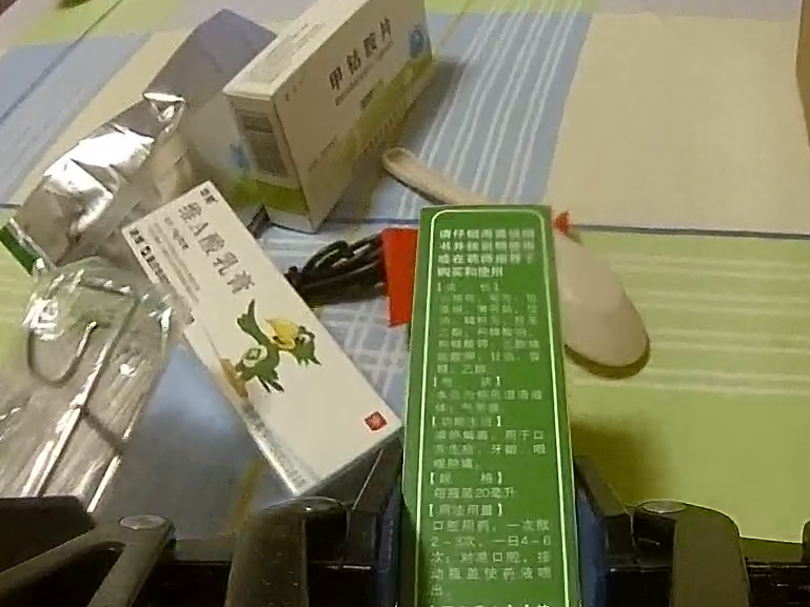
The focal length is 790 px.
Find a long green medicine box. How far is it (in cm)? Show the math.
Pixel: (488, 378)
Edge pixels: (405, 448), (571, 448)
Size in the image = 571 − 405 = 166 px
True size ≈ 2.7 cm
Depth = focal length × true size ÷ size in the image = 790 × 2.7 ÷ 166 = 12.8 cm
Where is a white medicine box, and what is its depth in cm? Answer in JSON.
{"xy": [339, 62], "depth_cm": 30.8}
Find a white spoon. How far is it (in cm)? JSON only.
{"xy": [592, 302], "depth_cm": 26.3}
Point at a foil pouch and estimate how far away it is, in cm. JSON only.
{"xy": [99, 177], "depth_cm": 28.4}
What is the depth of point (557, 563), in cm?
11.2
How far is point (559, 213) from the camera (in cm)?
31.5
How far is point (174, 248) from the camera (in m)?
0.259
